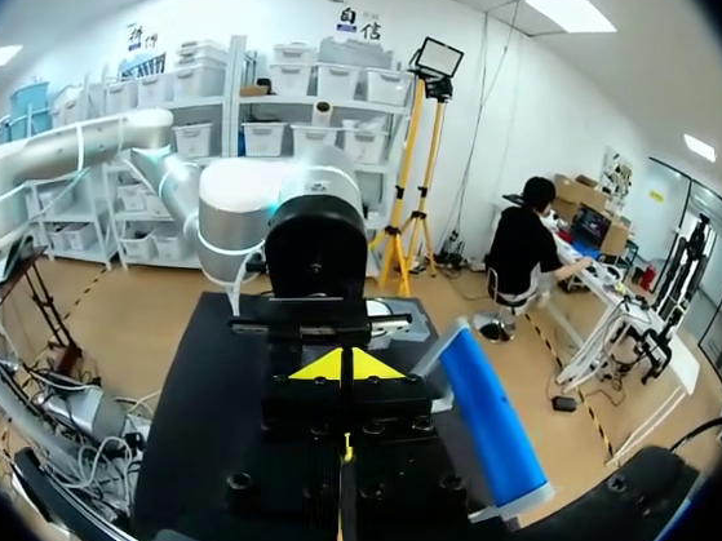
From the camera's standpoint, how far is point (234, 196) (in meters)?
0.27

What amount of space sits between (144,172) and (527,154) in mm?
3164

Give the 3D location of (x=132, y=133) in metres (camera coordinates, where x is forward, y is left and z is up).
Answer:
(0.357, 0.470, 0.274)

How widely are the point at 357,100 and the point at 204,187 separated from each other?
168.1cm

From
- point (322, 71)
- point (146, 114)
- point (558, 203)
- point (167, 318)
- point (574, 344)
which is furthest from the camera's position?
point (558, 203)

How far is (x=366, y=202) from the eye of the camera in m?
2.32

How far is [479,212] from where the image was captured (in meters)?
2.64

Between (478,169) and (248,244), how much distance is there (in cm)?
262.5

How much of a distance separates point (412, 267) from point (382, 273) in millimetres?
440

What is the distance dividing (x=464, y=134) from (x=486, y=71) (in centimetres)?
71.2

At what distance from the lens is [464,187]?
7.953 feet

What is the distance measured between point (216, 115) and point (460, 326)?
2286mm

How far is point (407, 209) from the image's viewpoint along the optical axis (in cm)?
247.9

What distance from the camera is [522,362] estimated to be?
5.440 feet

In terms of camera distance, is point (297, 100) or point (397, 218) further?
point (397, 218)

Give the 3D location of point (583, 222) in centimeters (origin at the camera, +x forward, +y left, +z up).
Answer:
(156.9, -173.3, 33.1)

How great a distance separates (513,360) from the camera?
1.67m

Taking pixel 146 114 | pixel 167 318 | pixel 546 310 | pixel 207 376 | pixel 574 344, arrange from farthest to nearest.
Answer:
pixel 546 310
pixel 574 344
pixel 167 318
pixel 207 376
pixel 146 114

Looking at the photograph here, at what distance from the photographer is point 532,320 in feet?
6.75

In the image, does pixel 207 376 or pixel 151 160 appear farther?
pixel 207 376

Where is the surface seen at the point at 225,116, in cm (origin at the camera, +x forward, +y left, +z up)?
(138.7, 86.7, 97.7)

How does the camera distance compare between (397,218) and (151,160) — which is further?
(397,218)

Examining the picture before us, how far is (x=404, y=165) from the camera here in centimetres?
165.1
